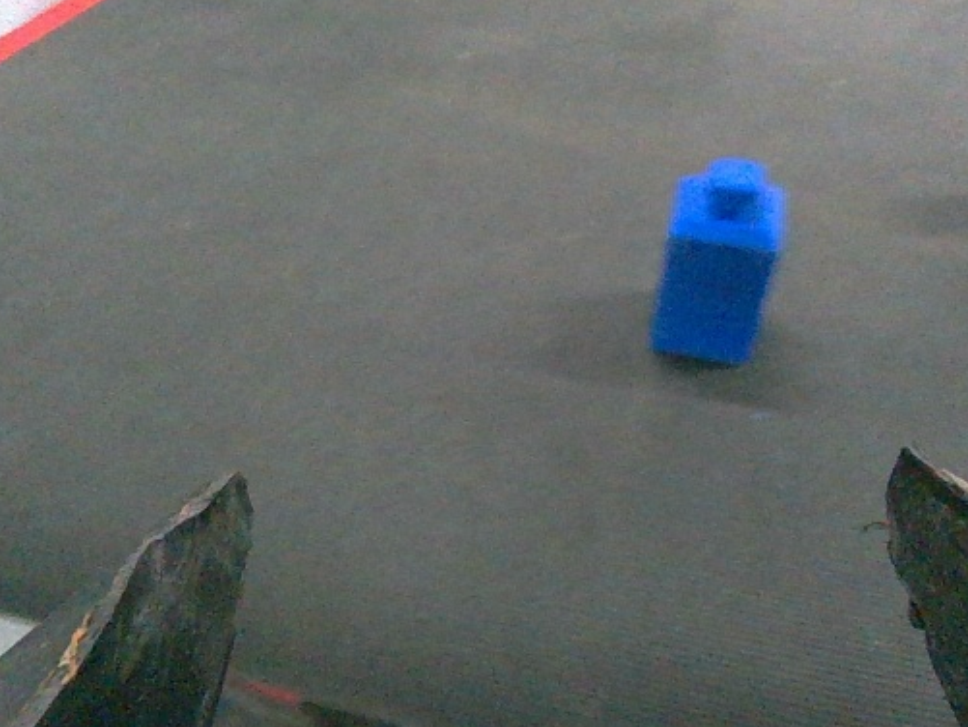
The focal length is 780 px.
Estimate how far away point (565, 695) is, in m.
0.267
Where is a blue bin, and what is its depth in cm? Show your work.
Location: (729, 221)
Edge pixels: (665, 249), (773, 269)
Size in pixels = √((773 - 665)² + (269 - 249)²) = 110 px
Actual size ≈ 4.5 cm
Depth = focal length × actual size / size in pixels = 780 × 4.5 / 110 = 31.9 cm
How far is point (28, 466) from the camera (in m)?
0.338
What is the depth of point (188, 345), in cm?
38.8
